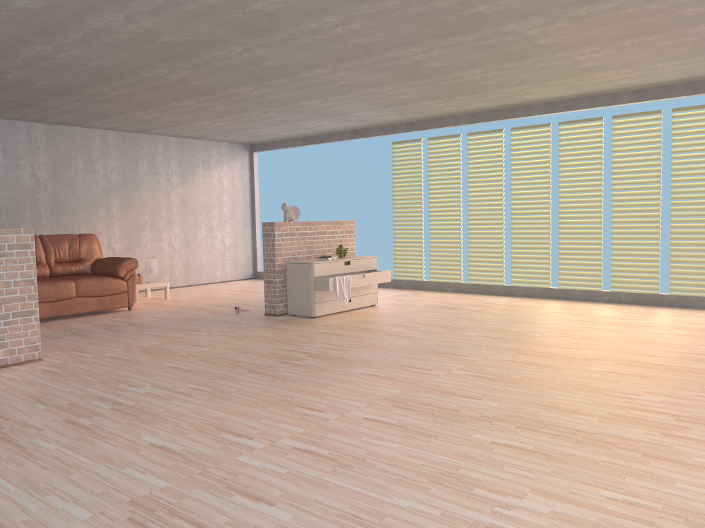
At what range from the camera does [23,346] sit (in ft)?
15.6

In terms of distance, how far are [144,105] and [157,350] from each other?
136 inches

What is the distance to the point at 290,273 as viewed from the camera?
6.80 metres

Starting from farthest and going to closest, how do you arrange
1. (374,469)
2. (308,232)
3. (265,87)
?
(308,232) → (265,87) → (374,469)

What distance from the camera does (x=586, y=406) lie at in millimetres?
3397

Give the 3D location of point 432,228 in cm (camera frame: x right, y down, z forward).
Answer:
(117, -52, 887)

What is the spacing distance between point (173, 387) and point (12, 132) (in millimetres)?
5835

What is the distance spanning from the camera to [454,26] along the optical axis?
177 inches

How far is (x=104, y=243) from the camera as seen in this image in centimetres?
909

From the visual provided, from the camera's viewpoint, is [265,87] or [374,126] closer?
[265,87]

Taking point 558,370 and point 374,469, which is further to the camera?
point 558,370

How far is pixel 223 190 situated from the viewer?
1076cm

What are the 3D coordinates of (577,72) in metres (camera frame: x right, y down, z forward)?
(2.23, -1.90, 6.04)

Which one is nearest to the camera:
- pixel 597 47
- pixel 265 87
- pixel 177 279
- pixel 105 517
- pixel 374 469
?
pixel 105 517

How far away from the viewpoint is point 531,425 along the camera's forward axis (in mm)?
3108

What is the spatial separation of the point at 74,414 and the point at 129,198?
21.2 feet

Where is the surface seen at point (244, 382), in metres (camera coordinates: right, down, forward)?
(-0.72, 0.79, 4.06)

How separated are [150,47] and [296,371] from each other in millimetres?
2815

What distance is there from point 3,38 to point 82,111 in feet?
10.2

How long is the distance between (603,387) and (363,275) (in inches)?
140

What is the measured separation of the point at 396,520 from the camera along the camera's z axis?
2165mm

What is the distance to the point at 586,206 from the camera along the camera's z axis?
745 cm
